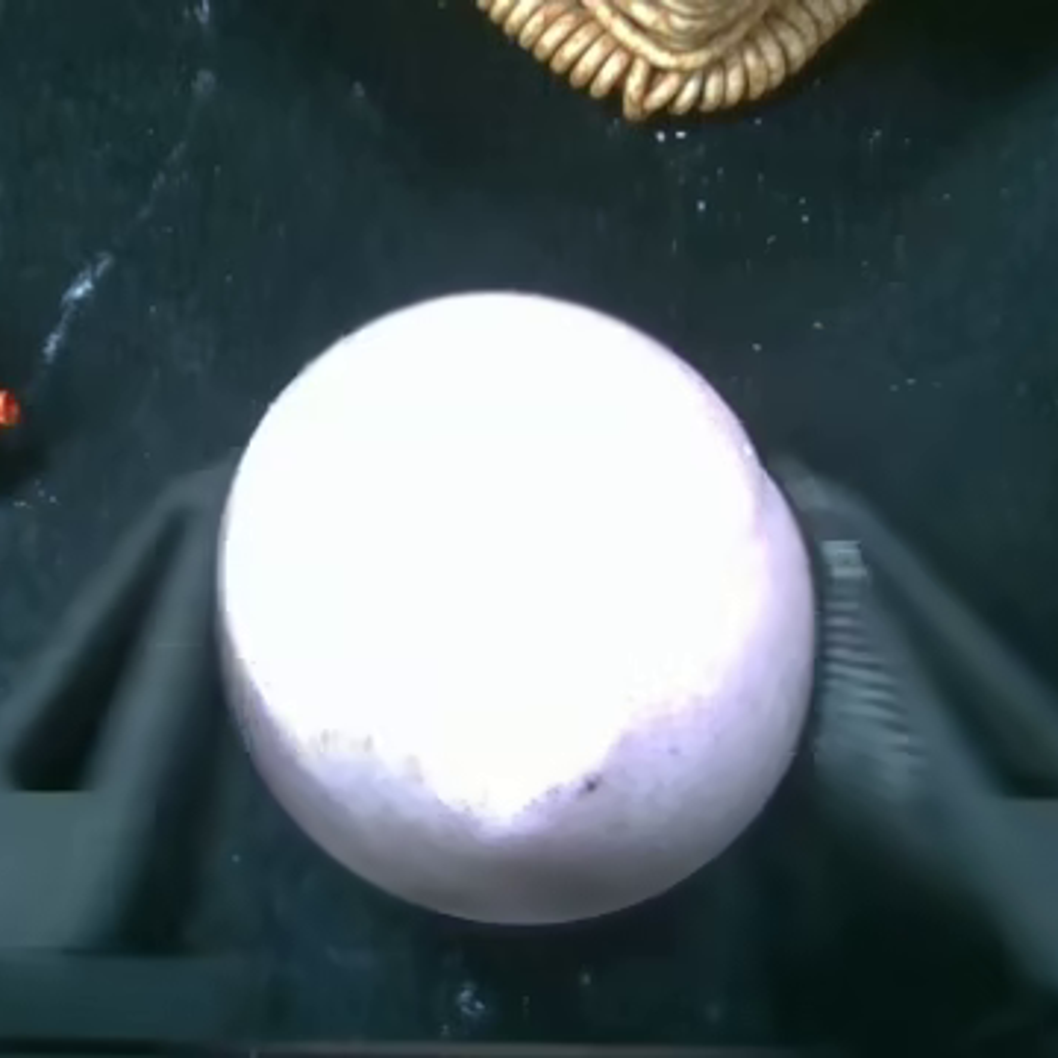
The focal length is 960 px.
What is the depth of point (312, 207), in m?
0.14
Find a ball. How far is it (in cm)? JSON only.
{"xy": [512, 574], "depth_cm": 8.1}
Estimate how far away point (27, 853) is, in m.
0.07
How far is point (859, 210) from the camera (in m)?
0.14
